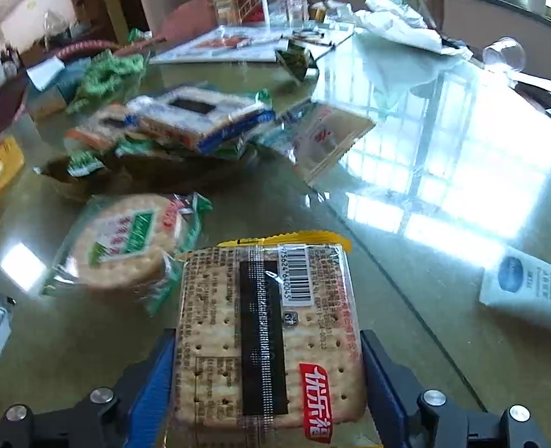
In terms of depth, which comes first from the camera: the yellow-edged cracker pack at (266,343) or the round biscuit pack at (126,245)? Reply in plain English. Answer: The closer one is the yellow-edged cracker pack.
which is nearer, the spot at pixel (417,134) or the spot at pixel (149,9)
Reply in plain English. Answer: The spot at pixel (417,134) is the nearer one.
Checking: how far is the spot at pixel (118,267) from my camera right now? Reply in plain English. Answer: 16 centimetres.
